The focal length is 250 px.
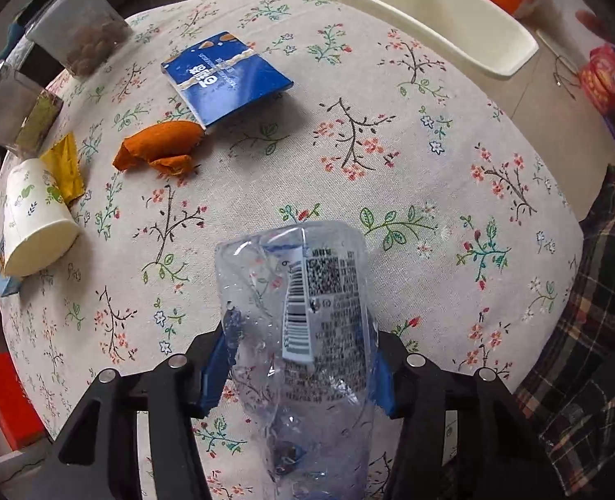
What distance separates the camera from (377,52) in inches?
5.12

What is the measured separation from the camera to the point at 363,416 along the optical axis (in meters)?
0.083

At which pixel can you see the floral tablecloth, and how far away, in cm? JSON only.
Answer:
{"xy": [384, 163], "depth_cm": 12.2}

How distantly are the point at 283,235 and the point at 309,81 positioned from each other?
0.106m

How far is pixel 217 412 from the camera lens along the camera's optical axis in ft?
0.375

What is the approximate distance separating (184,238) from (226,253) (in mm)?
43

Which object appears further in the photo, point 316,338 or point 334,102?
point 334,102

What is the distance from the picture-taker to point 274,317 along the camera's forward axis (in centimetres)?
8.8

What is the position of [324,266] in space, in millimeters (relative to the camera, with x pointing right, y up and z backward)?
(6, -6, -87)

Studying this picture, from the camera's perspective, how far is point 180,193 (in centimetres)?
12.7

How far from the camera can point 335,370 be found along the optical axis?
8.2cm

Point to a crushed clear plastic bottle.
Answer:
(302, 327)

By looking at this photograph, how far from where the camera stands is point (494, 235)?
115mm

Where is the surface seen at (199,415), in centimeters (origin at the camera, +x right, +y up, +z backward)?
(-3.2, -5.0, -6.0)

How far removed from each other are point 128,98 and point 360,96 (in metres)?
0.180

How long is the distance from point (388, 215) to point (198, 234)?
9.7 centimetres

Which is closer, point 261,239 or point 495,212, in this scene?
point 261,239

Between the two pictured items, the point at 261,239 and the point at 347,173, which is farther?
the point at 347,173

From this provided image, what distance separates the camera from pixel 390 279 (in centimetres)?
11.6
